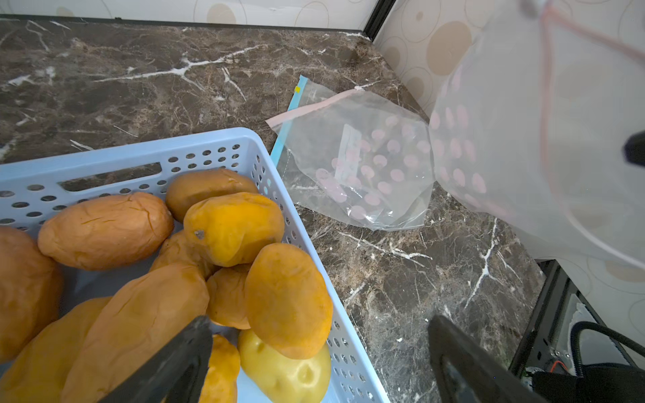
Determine whether the gripper is lined up with the light blue perforated basket at (193, 150) to a tolerance of 5 centimeters.
Answer:
no
What lateral offset do the fingertips have to make up to be aligned with the wrinkled orange potato at (108, 231)? Give it in centimetres. Leave out the unit. Positive means right.
Answer:
-16.7
How far does the yellow-green potato at (292, 381) sit to either side of the jaws? Give it in centimetres. Leave out the unit. Count right as positive.
Answer:
-2.3
camera image wise should i go up or down to be aiming at the yellow-green potato at (292, 381)
Answer:
down
